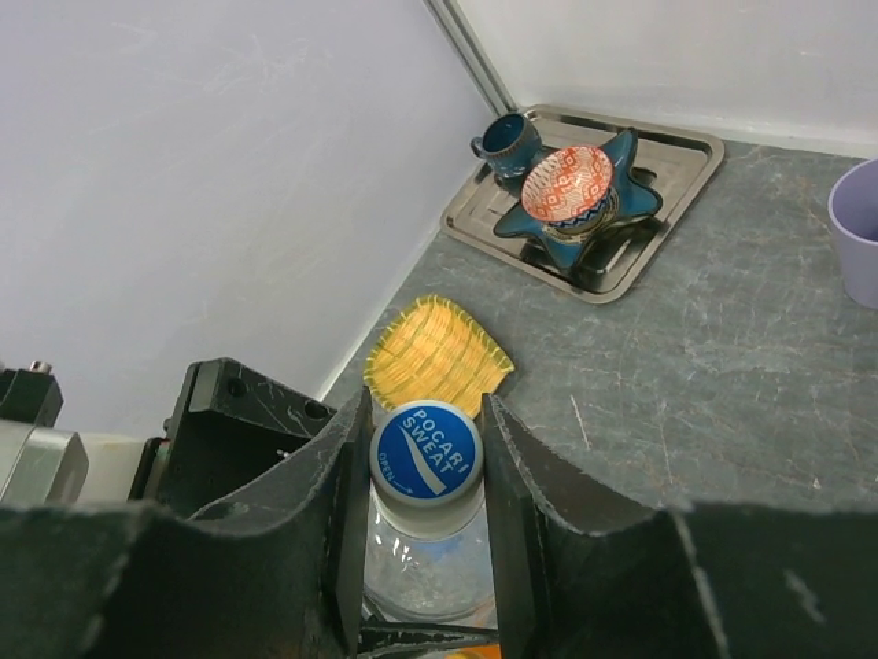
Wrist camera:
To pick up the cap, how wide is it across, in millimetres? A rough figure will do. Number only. 19
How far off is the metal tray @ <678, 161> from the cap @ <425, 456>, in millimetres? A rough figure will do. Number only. 678
